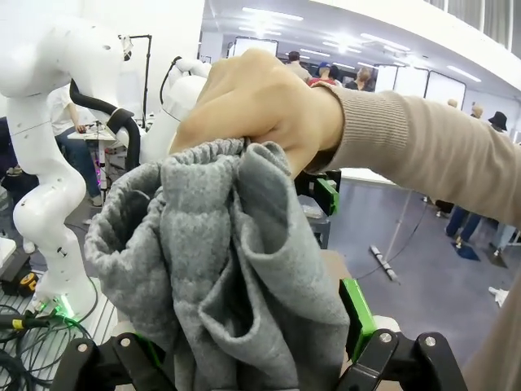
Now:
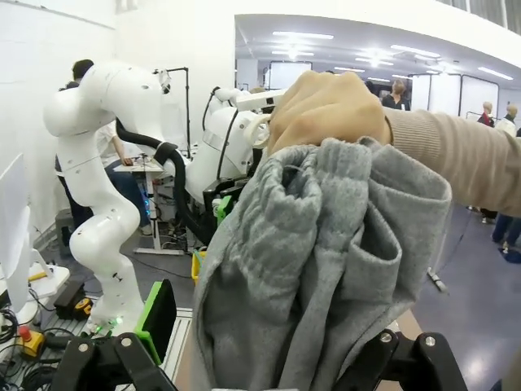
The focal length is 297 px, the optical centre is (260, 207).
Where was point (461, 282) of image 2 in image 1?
[411, 271]
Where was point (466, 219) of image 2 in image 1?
[421, 211]
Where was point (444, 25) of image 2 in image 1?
[419, 20]
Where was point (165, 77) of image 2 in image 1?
[127, 44]
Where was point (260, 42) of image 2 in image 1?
[228, 17]
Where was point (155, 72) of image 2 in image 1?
[118, 37]
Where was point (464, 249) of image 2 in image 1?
[416, 240]
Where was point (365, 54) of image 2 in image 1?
[333, 39]
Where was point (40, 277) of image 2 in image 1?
out of view
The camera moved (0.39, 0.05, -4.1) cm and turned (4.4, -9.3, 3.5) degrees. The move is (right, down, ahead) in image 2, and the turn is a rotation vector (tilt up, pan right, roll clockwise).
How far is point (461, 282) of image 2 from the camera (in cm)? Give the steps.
In image 1: (411, 271)
Lens distortion: too large to triangulate
Estimated depth ≈ 207.7 cm
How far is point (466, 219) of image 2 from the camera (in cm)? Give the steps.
In image 1: (421, 211)
Lens distortion: too large to triangulate
Estimated depth ≈ 323.9 cm
